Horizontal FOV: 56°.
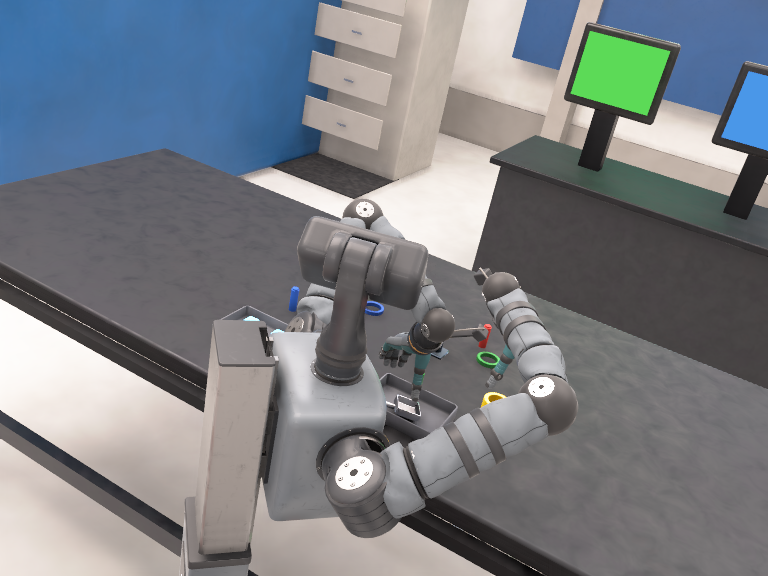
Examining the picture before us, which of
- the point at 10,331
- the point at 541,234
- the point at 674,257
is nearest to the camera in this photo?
the point at 10,331

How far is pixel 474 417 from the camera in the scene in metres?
0.946

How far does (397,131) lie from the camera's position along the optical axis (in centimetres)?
536.3

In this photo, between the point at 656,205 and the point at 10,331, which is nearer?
the point at 10,331

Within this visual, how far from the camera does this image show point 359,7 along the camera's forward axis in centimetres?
518.7

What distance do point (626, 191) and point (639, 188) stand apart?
0.149m

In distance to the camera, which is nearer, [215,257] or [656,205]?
[215,257]

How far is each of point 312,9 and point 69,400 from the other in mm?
3356

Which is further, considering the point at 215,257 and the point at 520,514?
the point at 215,257

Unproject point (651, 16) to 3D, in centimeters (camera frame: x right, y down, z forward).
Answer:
(215.0, -218.2, 575.9)

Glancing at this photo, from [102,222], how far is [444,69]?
4011 millimetres

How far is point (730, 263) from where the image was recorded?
3.511 meters

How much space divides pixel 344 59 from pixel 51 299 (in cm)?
408.7

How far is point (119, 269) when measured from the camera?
1855 millimetres

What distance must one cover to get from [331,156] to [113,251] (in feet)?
12.822

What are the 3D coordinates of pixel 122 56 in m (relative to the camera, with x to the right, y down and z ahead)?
(-1.339, -1.185, 3.669)

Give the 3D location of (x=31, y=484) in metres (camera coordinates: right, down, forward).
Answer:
(-1.114, 0.621, 2.265)

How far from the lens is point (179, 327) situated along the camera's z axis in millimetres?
1672

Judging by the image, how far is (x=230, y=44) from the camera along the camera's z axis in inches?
171.37

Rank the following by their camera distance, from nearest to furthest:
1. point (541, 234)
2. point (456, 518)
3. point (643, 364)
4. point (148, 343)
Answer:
point (456, 518), point (148, 343), point (643, 364), point (541, 234)

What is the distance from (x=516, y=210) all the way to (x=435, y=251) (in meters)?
0.722

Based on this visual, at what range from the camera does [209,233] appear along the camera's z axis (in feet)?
7.040

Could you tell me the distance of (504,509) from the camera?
1.345 metres
